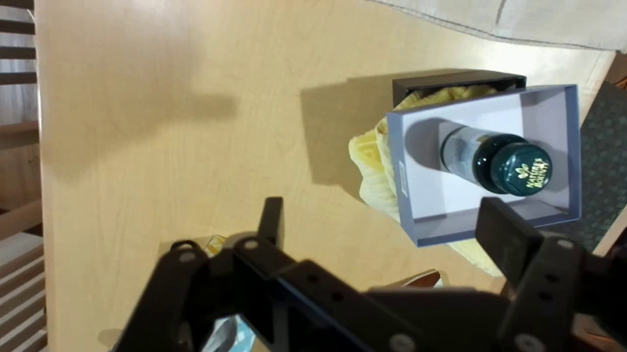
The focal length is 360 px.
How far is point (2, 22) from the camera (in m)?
0.628
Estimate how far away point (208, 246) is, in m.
0.565
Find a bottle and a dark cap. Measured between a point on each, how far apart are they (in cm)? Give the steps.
Bottle: pixel (493, 158), depth: about 27.9 cm
Dark cap: pixel (521, 166), depth: about 26.2 cm
Gap across the image: about 1.4 cm
Depth gap = 27.9 - 26.2 = 1.7 cm
Total distance = sqrt(gap across the image^2 + depth gap^2) = sqrt(1.4^2 + 1.7^2) = 2.2 cm
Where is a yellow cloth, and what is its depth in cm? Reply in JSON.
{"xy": [375, 170], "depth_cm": 41.2}
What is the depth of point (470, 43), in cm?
45.3
